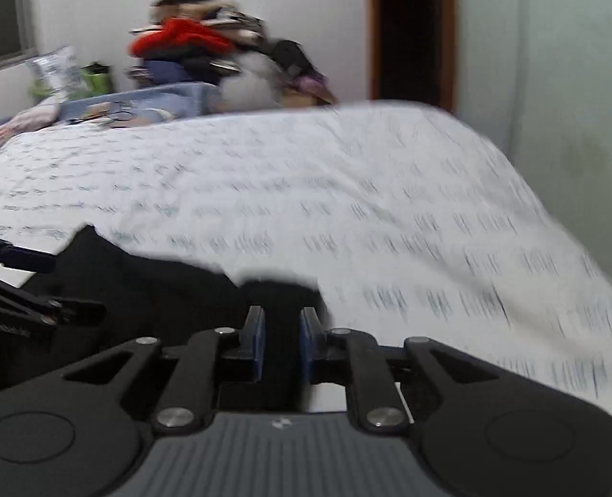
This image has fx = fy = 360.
Operator: the depth at point column 95, row 485 (inches)? Return JSON.
Robot: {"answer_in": 1.4}
Operator: How far back from the lens is point column 466, row 56 (inches)? Return JSON.
Robot: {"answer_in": 50.1}
Operator: Which one is closer to the lens, point column 19, row 48 or point column 288, row 213, in this image? Return JSON.
Robot: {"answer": "point column 288, row 213"}
Operator: What distance separates point column 582, row 207 from the camera (inches)? Return JSON.
Robot: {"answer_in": 21.7}
Operator: With point column 497, row 205 as zero, what's the depth of point column 149, row 150 (inches)? Return JSON.
Robot: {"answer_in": 10.7}
Operator: Estimate, in the real 3D scene, the distance from point column 497, row 205 to point column 95, row 485. [inches] Return JSON.
Robot: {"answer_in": 15.7}
